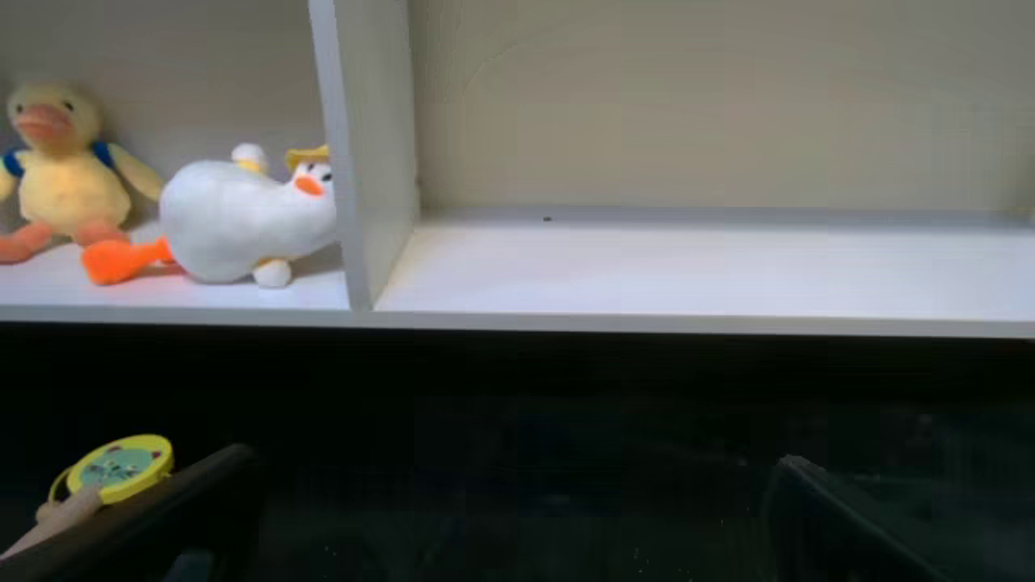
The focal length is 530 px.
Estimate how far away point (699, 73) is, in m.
0.424
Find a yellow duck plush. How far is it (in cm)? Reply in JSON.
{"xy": [65, 154], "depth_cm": 36.8}
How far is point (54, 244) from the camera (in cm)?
38.9
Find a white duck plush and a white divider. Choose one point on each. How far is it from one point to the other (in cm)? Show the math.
White duck plush: pixel (243, 219), depth ≈ 30.0 cm
White divider: pixel (364, 146), depth ≈ 29.3 cm
Difference in the image plane ≈ 8.1 cm
Depth difference = 30.0 − 29.3 = 0.7 cm
Distance = √(difference in the image plane² + depth difference²) = √(8.1² + 0.7²) = 8.1 cm
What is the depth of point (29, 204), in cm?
35.9
